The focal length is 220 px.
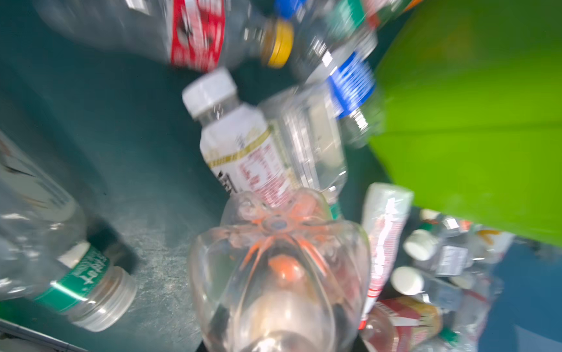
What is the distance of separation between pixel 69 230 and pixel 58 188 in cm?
2.8

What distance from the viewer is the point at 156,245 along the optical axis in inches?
7.61

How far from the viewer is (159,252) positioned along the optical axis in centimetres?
19.5

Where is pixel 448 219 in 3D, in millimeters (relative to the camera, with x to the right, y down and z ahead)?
(275, 67, 360)

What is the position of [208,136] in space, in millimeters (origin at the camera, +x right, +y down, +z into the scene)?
(-55, -27, 165)

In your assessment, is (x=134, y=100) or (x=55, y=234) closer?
(x=55, y=234)

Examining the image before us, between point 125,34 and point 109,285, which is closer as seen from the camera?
point 125,34

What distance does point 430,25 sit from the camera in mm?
265

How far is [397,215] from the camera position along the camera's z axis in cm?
26.8

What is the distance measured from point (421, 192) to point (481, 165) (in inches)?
4.31

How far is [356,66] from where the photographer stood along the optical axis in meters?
0.205

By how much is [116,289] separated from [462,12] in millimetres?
399

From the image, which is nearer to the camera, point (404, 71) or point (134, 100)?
point (134, 100)

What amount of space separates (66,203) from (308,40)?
21.6 centimetres

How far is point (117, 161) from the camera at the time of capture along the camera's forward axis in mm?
173

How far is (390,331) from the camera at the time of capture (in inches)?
12.00

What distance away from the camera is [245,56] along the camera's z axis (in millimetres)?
174
